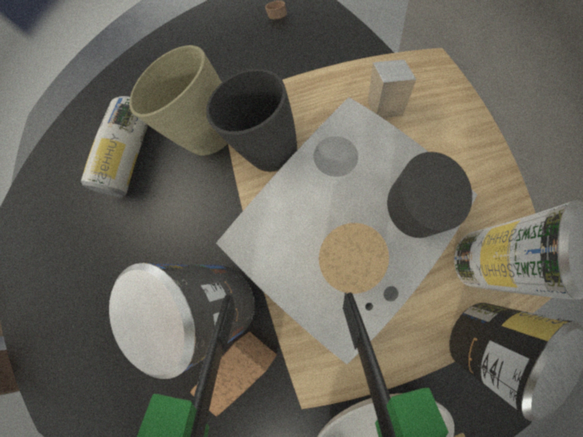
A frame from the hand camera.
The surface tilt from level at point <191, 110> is 89°.
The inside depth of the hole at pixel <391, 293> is 1 centimetre.
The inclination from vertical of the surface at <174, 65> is 1°.
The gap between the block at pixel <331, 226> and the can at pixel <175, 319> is 1 centimetre.
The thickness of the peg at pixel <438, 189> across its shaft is 5 centimetres.
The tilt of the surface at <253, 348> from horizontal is 90°.
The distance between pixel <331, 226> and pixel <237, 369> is 14 centimetres.
